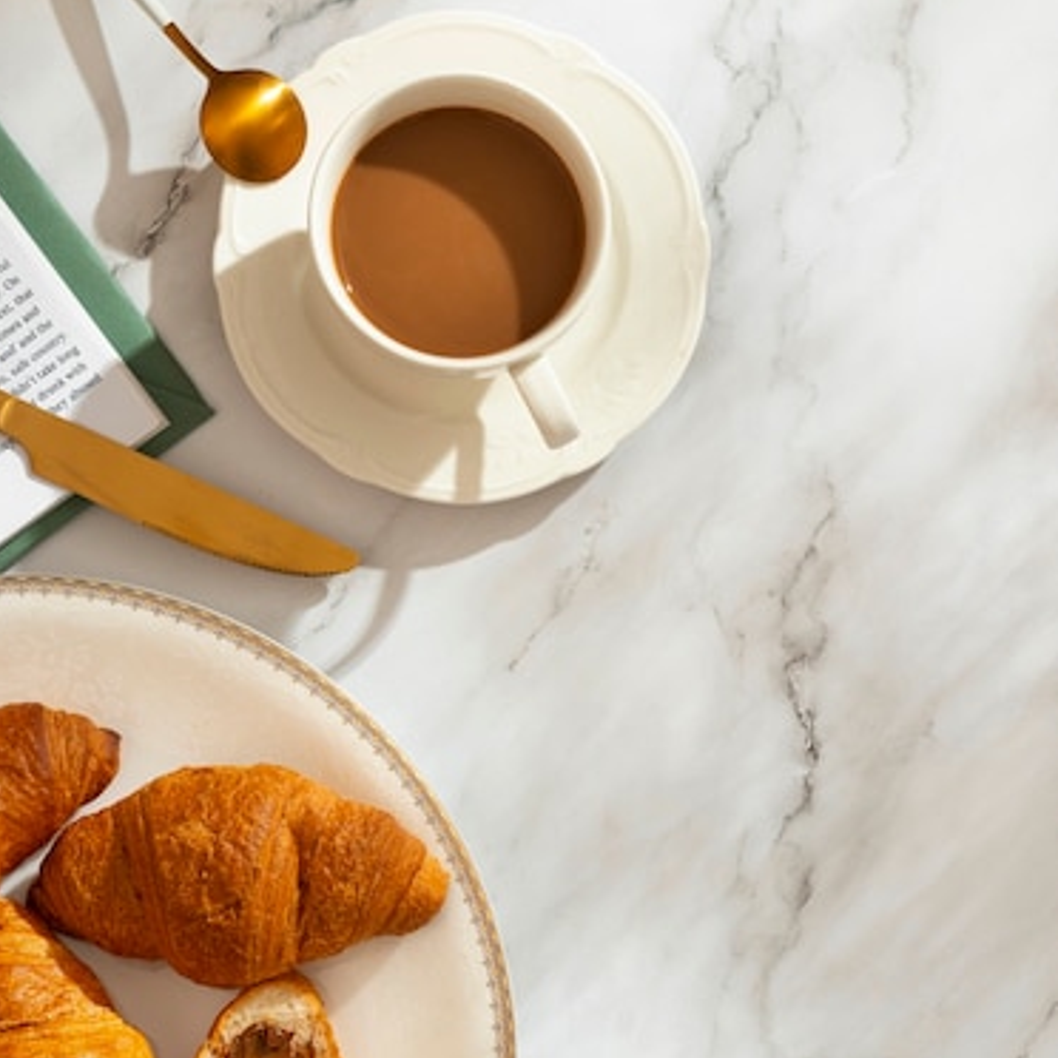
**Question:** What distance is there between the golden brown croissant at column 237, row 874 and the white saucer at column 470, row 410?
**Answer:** Around 0.164 m

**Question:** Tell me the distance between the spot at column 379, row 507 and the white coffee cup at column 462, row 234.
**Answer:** Around 0.095 m

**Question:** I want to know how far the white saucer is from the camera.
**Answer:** Around 0.854 m

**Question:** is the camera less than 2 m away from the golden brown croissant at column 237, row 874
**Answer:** Yes

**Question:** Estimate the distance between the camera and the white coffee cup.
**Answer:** Around 0.826 m

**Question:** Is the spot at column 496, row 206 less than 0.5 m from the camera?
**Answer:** No

